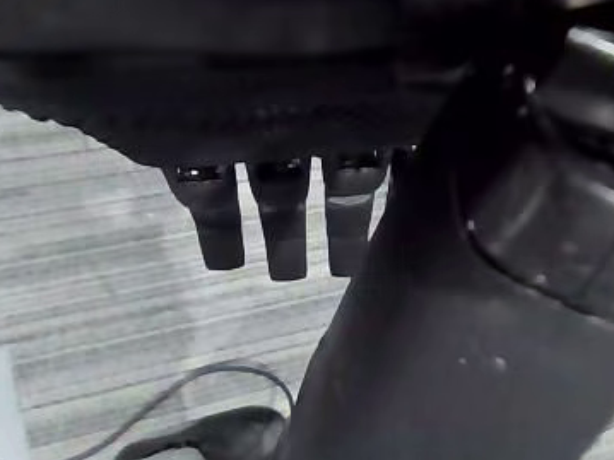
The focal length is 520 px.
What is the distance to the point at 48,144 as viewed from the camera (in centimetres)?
64.8

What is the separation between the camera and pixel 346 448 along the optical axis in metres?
0.073

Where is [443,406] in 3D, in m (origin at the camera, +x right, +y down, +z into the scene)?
(0.017, 0.022, 0.062)

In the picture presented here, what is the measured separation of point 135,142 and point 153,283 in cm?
56.3

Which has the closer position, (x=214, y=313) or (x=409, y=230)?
(x=409, y=230)

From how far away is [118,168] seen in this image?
64.4 cm

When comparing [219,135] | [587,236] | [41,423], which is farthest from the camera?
[41,423]

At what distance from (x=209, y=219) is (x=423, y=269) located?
0.101 meters

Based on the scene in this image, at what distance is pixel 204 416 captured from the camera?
23.32 inches

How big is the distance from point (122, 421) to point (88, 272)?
0.580 ft

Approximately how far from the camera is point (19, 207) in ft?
2.065

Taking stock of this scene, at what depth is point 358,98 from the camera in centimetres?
6.6

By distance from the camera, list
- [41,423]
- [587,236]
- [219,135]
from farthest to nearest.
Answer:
1. [41,423]
2. [219,135]
3. [587,236]

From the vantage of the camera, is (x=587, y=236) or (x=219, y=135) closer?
(x=587, y=236)

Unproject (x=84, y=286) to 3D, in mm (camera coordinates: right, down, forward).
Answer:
(-258, 68, 610)

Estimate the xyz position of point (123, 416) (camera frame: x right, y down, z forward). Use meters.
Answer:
(-0.210, 0.214, 0.581)

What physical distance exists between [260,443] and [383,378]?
581 millimetres

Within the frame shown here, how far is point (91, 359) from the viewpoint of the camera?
0.589m

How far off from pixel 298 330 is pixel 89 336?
0.791ft

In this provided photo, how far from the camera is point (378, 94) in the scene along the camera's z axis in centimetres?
6.5

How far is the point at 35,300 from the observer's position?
1.997ft

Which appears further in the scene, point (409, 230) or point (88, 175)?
point (88, 175)
